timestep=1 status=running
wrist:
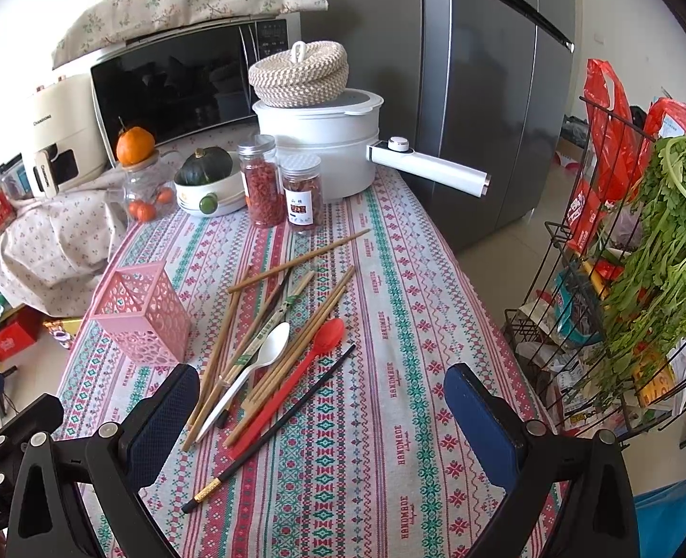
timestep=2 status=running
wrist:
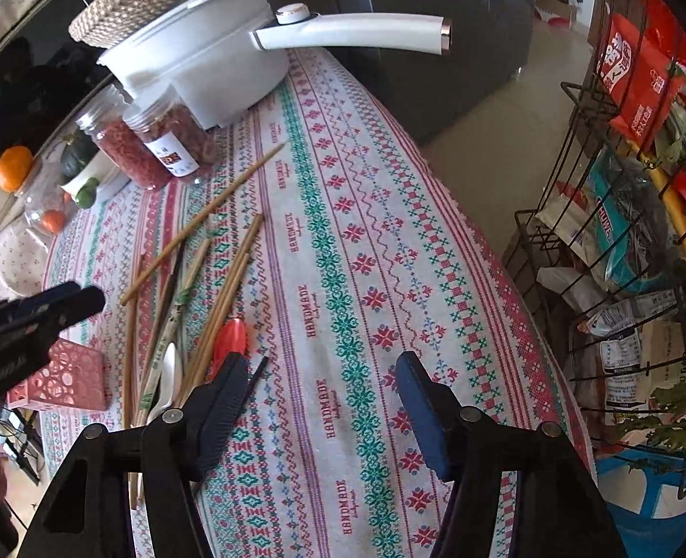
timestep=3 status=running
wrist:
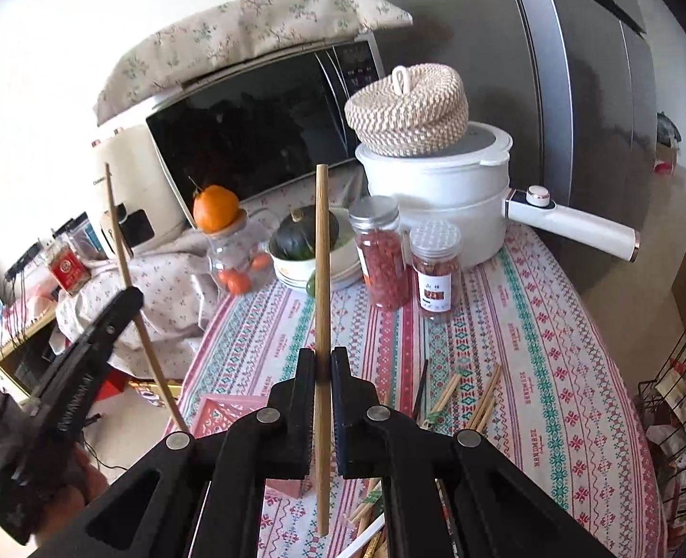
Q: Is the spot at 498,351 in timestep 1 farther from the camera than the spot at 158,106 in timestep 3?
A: no
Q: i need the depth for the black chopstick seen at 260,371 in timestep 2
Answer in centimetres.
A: 19.8 centimetres
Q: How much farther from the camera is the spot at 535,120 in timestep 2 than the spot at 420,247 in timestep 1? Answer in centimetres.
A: 19.6 centimetres
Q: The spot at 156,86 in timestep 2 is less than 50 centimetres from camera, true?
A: yes
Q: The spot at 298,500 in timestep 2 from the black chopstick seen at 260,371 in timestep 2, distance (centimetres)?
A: 9.8 centimetres
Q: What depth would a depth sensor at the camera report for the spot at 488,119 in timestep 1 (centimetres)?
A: 56.6 centimetres
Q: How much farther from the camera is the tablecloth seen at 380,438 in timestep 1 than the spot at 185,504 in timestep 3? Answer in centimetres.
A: 19.8 centimetres
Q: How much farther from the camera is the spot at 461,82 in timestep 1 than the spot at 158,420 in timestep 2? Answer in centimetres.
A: 38.8 centimetres
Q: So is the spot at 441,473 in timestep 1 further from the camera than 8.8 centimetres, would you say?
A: yes
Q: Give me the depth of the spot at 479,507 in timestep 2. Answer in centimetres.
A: 4.5 centimetres
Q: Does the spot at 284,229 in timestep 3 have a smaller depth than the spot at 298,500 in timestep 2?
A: no
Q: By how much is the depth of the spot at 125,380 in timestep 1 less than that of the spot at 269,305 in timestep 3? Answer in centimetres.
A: 20.4 centimetres
